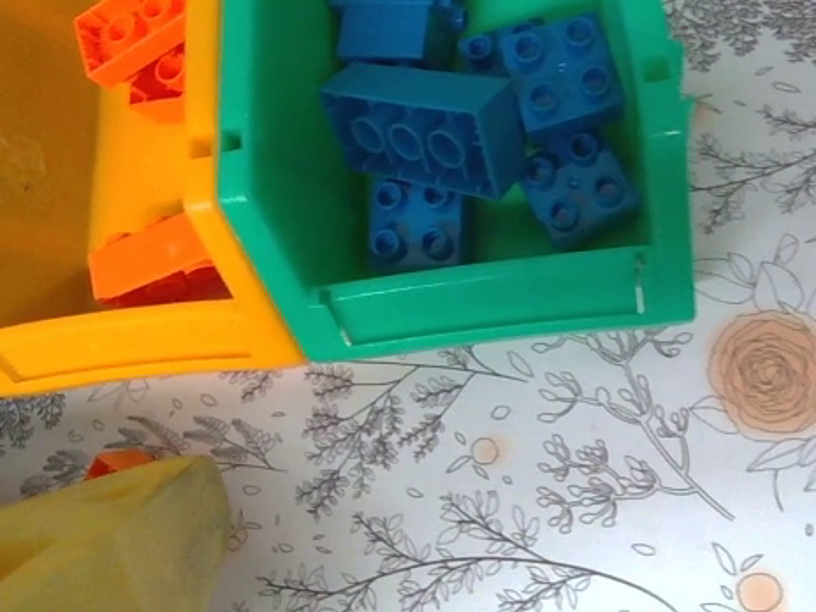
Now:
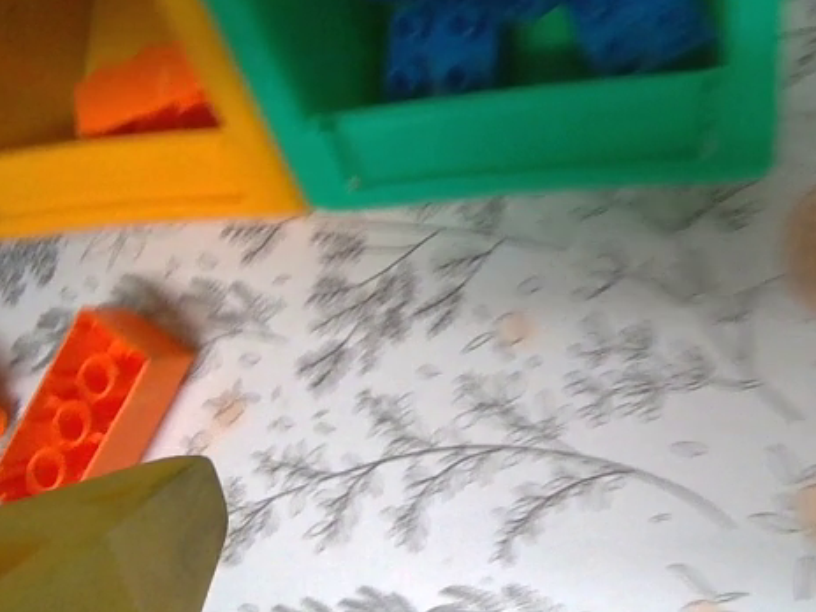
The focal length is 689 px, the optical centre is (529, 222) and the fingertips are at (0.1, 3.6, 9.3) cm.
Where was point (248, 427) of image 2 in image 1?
[250, 554]
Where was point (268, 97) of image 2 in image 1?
[273, 277]
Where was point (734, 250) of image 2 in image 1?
[669, 375]
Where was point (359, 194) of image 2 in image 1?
[352, 349]
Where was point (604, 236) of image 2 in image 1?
[561, 367]
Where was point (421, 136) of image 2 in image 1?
[404, 302]
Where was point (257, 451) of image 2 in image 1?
[260, 576]
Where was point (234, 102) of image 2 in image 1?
[243, 281]
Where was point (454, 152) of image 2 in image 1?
[432, 313]
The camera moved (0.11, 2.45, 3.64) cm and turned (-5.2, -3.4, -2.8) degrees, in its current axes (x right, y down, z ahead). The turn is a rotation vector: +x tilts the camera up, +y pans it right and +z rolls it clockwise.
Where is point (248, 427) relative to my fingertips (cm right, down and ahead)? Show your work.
Same point in image 1: (250, 554)
Lens distortion: small
Without the rotation = (250, 554) rotated by (5.2, 3.4, 2.8) degrees = (292, 462)
Parallax in x = 292 - 248 = 44 px
Pixels from centre = 292 - 529 = -237 px
Depth = (focal length × move right - pixels from centre × move ahead) / parallax = (689 × 0.11 - (-237) × 3.64) / 44 = (75.79 - (-862.68)) / 44 = 938.47 / 44 = 21.3 cm
Right of the camera = (x - centre x) × depth / focal length = (248 - 529) × 21.3 / 689 = -8.7 cm
Down from the camera = (y - centre y) × depth / focal length = (427 - 222) × 21.3 / 689 = 6.3 cm
Offset = (right, down, depth) - fingertips = (-8.7, 6.3, 21.3) - (0.1, 3.6, 9.3) = (-8.8, 2.7, 12.0) cm
Would the fingertips close on that exact spot? no
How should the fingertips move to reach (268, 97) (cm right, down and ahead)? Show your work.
Same point in image 1: (273, 277)
Lens distortion: small
Without the rotation = (273, 277) rotated by (5.2, 3.4, 2.8) degrees = (318, 203)
Parallax in y = 203 - 97 = 106 px
Pixels from centre = 203 - 222 = -19 px
Depth = (focal length × move down - pixels from centre × move ahead) / parallax = (689 × 2.45 - (-19) × 3.64) / 106 = (1688.05 - (-69.16)) / 106 = 1757.21 / 106 = 16.6 cm
Right of the camera = (x - centre x) × depth / focal length = (268 - 529) × 16.6 / 689 = -6.3 cm
Down from the camera = (y - centre y) × depth / focal length = (97 - 222) × 16.6 / 689 = -3.0 cm
Offset = (right, down, depth) - fingertips = (-6.3, -3.0, 16.6) - (0.1, 3.6, 9.3) = (-6.4, -6.6, 7.3) cm
Would the fingertips close on that exact spot? no
